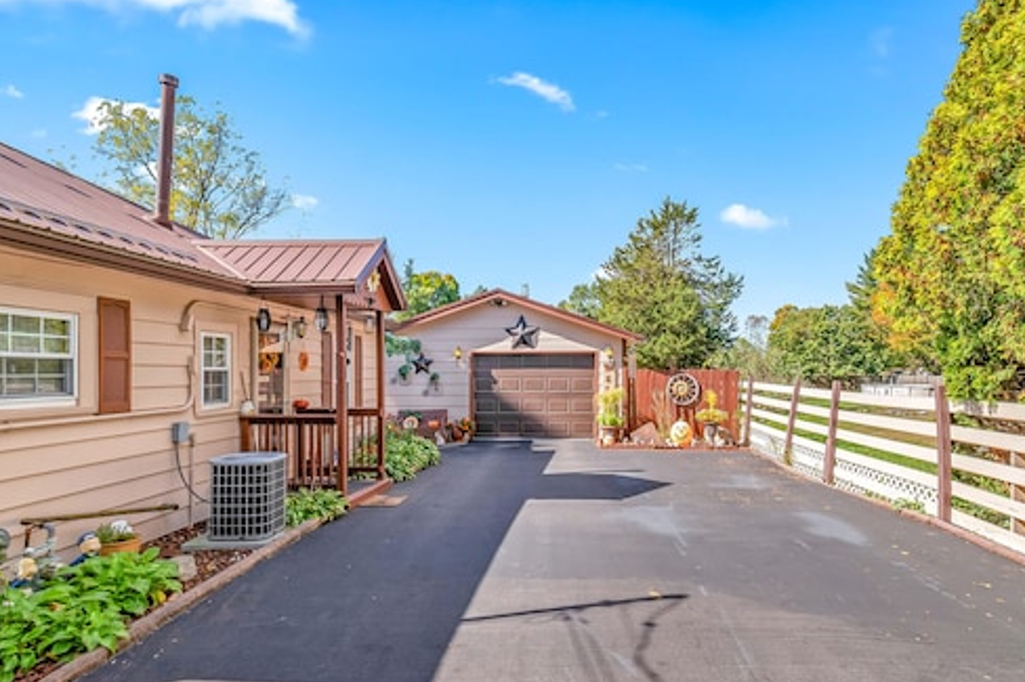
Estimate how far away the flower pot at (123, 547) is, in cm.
477.0
